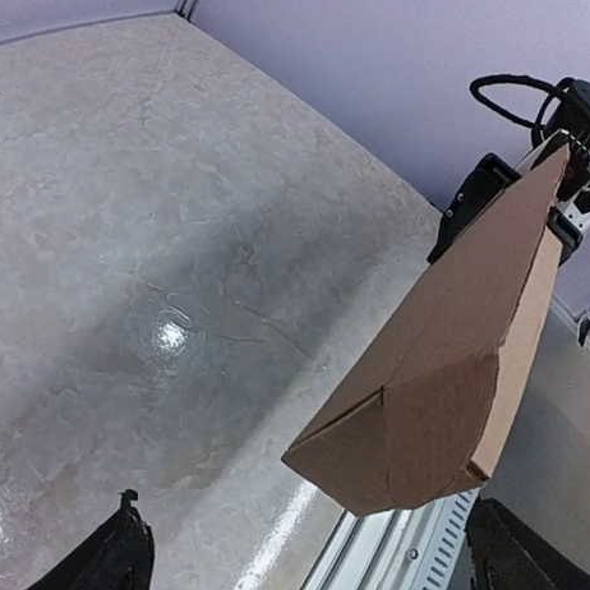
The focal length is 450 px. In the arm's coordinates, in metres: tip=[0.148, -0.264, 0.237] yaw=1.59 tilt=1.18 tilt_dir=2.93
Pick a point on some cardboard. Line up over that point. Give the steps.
Cardboard: pixel (410, 432)
Spot straight below the gripper: (145, 571)
Error right in the image: about 0.040 m
Error up in the image: about 0.032 m
Image right, in the arm's axes = (cos(yaw), sin(yaw)) = (cos(1.59), sin(1.59)) = (-0.019, 1.000)
Image up, in the arm's axes = (-sin(yaw), cos(yaw)) = (-1.000, -0.019)
Move = error right * image right + error up * image up = 0.040 * (-0.019, 1.000) + 0.032 * (-1.000, -0.019) = (-0.033, 0.039) m
Target = tip + move = (0.148, -0.264) + (-0.033, 0.039) = (0.115, -0.225) m
Length of the move = sqrt((-0.033)^2 + 0.039^2) = 0.051 m
Already lined up (within 0.02 m)? 0.051 >= 0.02, so no
